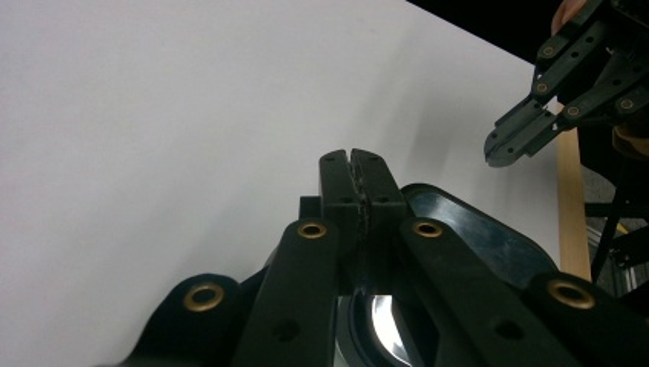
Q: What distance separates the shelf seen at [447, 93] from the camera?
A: Not in the image
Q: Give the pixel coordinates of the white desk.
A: [153, 138]
